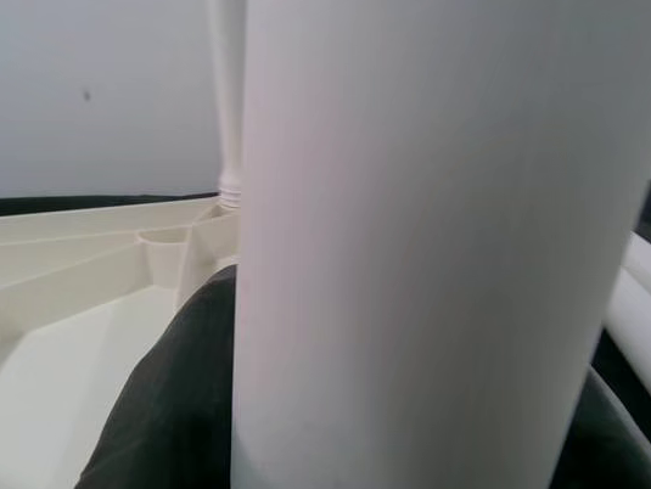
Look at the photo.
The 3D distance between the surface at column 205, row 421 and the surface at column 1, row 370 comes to 0.327 m.
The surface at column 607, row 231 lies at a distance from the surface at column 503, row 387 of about 0.022 m.
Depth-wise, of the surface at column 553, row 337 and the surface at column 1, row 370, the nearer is the surface at column 553, row 337.
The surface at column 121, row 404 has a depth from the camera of 0.060 m.
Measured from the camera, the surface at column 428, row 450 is 0.062 m away.
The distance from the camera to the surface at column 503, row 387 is 0.059 m.
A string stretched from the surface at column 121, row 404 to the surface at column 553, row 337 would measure 0.053 m.
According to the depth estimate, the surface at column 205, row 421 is 0.057 m from the camera.
